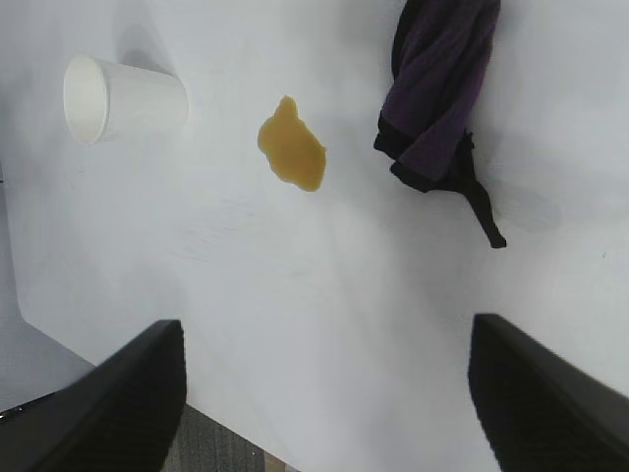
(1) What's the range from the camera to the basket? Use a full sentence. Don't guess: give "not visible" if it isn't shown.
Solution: not visible
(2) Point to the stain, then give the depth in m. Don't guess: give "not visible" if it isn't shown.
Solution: (x=292, y=147), 0.368 metres
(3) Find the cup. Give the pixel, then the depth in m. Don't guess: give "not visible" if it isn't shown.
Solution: (x=123, y=98), 0.389 metres
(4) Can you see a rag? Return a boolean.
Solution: True
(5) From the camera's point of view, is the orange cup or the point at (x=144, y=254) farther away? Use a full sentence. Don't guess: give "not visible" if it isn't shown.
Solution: not visible
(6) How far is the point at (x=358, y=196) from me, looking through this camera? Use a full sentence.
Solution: The distance between the lens and the point at (x=358, y=196) is 0.338 metres.
